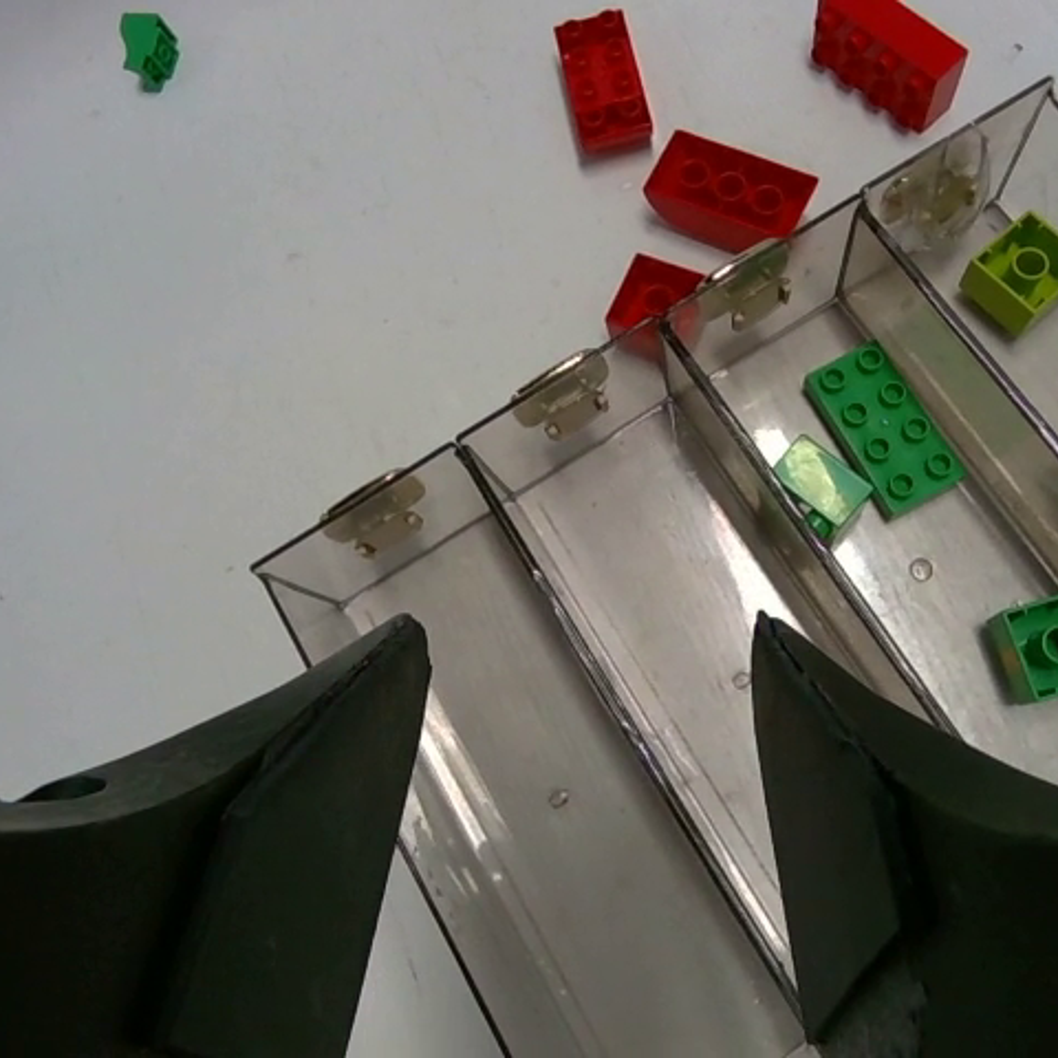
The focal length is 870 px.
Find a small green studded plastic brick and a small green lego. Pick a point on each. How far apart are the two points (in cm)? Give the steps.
Small green studded plastic brick: at (860, 397), depth ≈ 32.7 cm
Small green lego: at (1028, 270), depth ≈ 33.1 cm
Difference in the image plane ≈ 8.3 cm
Depth difference = 33.1 - 32.7 = 0.4 cm
Straight-line distance = sqrt(difference in the image plane^2 + depth difference^2) = sqrt(8.3^2 + 0.4^2) = 8.3 cm
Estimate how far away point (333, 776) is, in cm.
10.2
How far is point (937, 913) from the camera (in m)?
0.064
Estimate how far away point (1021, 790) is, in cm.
7.8
